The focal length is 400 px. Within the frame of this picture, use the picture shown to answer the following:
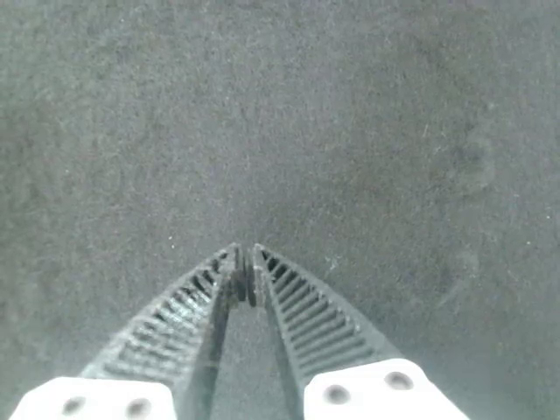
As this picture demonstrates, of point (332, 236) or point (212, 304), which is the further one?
point (332, 236)

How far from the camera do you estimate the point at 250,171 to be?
145 mm

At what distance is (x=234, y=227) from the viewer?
0.14m

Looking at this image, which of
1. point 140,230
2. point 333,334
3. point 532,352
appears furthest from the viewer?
point 532,352

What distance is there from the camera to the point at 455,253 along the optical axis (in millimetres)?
156

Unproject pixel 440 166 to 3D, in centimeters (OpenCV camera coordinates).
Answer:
(6.5, -1.5, 15.6)

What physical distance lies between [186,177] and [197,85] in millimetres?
33

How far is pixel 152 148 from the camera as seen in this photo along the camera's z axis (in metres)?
0.14

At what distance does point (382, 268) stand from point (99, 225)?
10.3 centimetres

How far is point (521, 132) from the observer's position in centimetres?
16.2

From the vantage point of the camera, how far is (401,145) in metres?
0.15

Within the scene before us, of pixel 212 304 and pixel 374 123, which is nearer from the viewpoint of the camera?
pixel 212 304

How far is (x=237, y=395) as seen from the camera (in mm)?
140

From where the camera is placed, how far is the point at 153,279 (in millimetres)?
138

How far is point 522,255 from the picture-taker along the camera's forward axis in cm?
16.0

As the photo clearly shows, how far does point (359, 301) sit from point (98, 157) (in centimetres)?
10.7

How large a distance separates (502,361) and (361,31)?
0.14 m

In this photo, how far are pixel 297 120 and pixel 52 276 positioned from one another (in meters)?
0.10

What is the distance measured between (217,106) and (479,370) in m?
0.14

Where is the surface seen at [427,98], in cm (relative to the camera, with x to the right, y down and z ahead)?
(6.0, -4.1, 15.7)

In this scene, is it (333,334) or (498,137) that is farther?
(498,137)

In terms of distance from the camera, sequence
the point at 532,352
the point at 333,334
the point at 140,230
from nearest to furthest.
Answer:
the point at 333,334
the point at 140,230
the point at 532,352

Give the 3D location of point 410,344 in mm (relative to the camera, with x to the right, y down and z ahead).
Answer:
(52, 53, 151)
